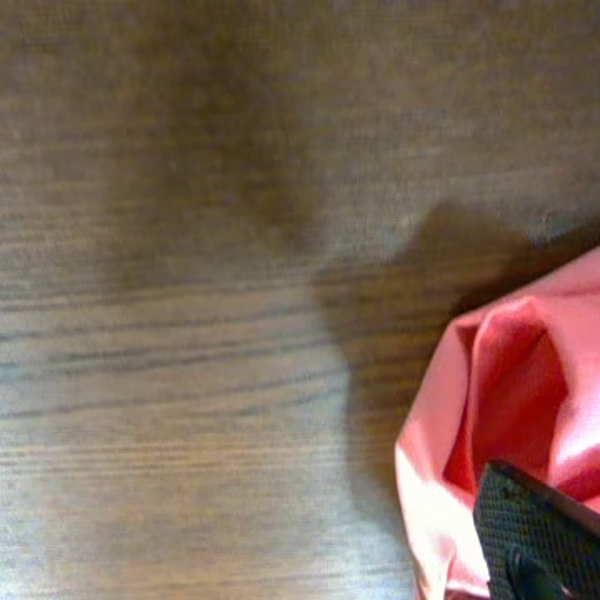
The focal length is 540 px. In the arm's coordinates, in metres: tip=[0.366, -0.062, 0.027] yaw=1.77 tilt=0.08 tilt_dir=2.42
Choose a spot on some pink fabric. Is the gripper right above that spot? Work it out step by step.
Pink fabric: at (594, 382)
Where the gripper would land: (220, 380)
Offset right in the image ≈ 0.081 m
Offset up in the image ≈ 0.007 m
Image right, in the arm's axes = (cos(yaw), sin(yaw)) = (cos(1.77), sin(1.77)) = (-0.198, 0.980)
Image up, in the arm's axes = (-sin(yaw), cos(yaw)) = (-0.980, -0.198)
Move = offset right × image right + offset up × image up = 0.081 × (-0.198, 0.980) + 0.007 × (-0.980, -0.198) = (-0.023, 0.078) m
Target = tip + move = (0.366, -0.062) + (-0.023, 0.078) = (0.343, 0.016) m
Length of the move = √((-0.023)² + 0.078²) = 0.081 m
Lined up (within 0.02 m)? 0.081 ≥ 0.02, so no
